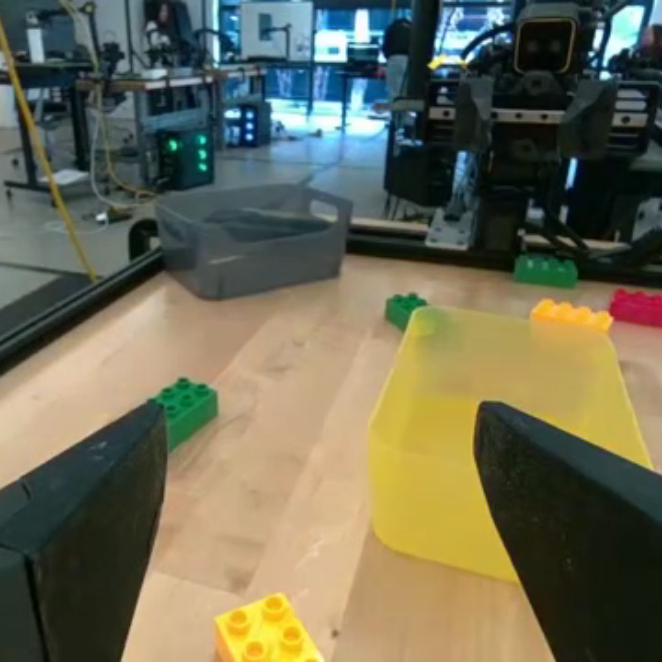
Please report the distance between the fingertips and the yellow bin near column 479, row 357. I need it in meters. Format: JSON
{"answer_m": 0.333}
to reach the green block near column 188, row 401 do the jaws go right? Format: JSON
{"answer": false}
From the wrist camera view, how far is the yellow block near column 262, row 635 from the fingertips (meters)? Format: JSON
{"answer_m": 0.155}
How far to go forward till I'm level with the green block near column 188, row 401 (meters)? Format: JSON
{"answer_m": 0.253}
